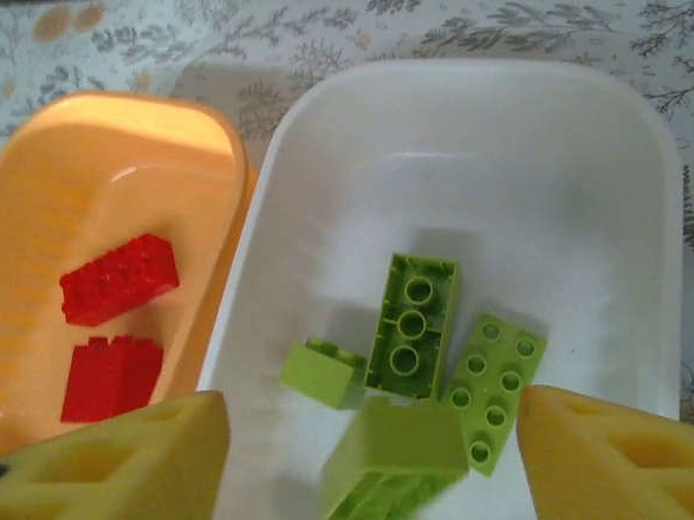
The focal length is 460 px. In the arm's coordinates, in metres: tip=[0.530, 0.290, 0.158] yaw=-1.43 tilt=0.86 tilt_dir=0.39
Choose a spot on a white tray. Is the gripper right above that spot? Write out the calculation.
White tray: at (601, 130)
Where the gripper would land: (448, 416)
Gap right in the picture ≈ 0.077 m
Gap up in the picture ≈ 0.108 m
Picture right, in the arm's axes = (cos(yaw), sin(yaw)) = (cos(-1.43), sin(-1.43)) = (0.140, -0.990)
Picture up, in the arm's axes = (-sin(yaw), cos(yaw)) = (0.990, 0.140)
Move = gap right × picture right + gap up × picture up = 0.077 × (0.140, -0.990) + 0.108 × (0.990, 0.140) = (0.118, -0.061) m
Target = tip + move = (0.530, 0.290) + (0.118, -0.061) = (0.648, 0.229) m
Length of the move = √(0.118² + (-0.061)²) = 0.133 m
Lined up (within 0.02 m)? 0.133 ≥ 0.02, so no
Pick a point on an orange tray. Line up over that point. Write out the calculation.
Orange tray: at (104, 130)
Where the gripper would land: (448, 416)
Gap right in the picture ≈ -0.186 m
Gap up in the picture ≈ 0.162 m
Picture right, in the arm's axes = (cos(yaw), sin(yaw)) = (cos(-1.43), sin(-1.43)) = (0.140, -0.990)
Picture up, in the arm's axes = (-sin(yaw), cos(yaw)) = (0.990, 0.140)
Move = gap right × picture right + gap up × picture up = -0.186 × (0.140, -0.990) + 0.162 × (0.990, 0.140) = (0.134, 0.207) m
Target = tip + move = (0.530, 0.290) + (0.134, 0.207) = (0.664, 0.497) m
Length of the move = √(0.134² + 0.207²) = 0.247 m
Lined up already (within 0.02 m)? 0.247 ≥ 0.02, so no
